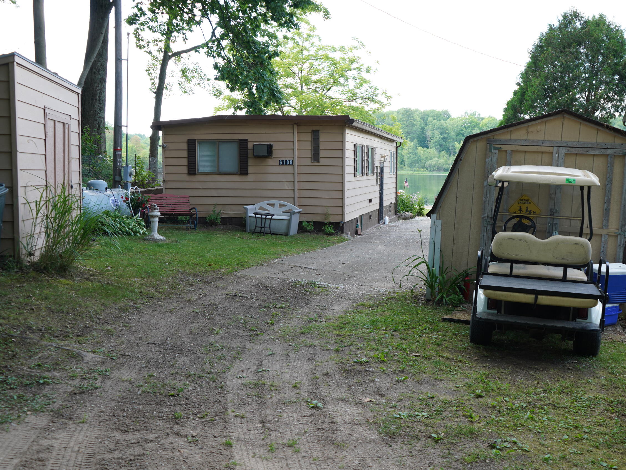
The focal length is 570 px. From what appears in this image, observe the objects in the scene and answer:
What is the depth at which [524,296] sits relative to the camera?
209 inches

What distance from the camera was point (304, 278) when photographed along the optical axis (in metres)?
9.41

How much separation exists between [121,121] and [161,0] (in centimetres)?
412

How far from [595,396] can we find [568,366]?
33.3 inches

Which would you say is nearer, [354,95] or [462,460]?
[462,460]

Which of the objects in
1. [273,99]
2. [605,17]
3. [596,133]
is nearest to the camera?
[596,133]

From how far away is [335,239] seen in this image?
1504cm

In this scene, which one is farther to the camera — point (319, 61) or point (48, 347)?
point (319, 61)

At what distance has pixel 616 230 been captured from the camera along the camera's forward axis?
7.26 metres

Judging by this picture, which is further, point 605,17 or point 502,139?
point 605,17

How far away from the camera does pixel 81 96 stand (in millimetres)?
18594

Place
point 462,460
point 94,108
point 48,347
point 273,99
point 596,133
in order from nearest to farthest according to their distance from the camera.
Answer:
point 462,460, point 48,347, point 596,133, point 273,99, point 94,108

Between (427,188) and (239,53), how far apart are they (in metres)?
49.5

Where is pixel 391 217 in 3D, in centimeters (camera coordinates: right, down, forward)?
(344, -78, 2448)

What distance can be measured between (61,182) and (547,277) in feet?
23.2

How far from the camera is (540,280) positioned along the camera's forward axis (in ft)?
18.7

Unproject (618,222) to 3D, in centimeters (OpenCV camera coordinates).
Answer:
(401, -17, 727)

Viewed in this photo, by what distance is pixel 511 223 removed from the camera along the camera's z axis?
24.4 ft

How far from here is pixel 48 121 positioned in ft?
27.3

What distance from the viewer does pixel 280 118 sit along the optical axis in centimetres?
1548

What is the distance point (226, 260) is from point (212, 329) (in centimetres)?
430

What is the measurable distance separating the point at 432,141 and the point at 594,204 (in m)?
69.5

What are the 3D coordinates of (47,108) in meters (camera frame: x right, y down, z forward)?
(-3.79, -1.81, 8.32)
